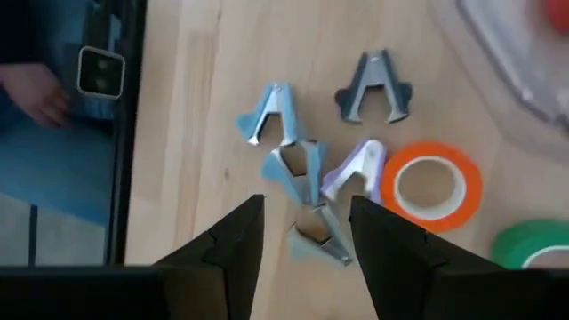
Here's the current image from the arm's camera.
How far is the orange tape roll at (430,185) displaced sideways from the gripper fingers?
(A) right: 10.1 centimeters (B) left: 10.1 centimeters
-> A
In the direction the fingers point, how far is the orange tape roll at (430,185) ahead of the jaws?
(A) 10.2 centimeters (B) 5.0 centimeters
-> A
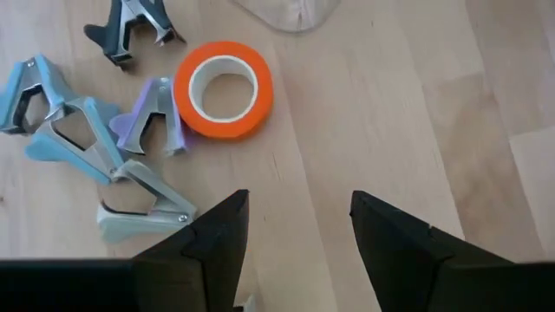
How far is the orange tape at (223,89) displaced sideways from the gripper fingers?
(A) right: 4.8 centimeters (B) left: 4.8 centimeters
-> B
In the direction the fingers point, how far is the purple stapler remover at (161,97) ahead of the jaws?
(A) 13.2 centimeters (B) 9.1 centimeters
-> B
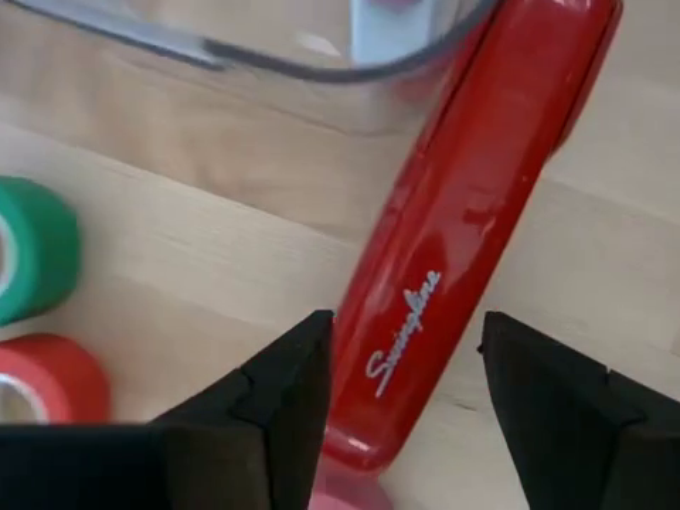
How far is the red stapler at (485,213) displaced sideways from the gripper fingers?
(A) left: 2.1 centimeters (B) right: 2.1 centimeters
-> B
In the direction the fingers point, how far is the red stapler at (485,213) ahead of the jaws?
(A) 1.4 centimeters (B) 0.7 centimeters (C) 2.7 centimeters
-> C
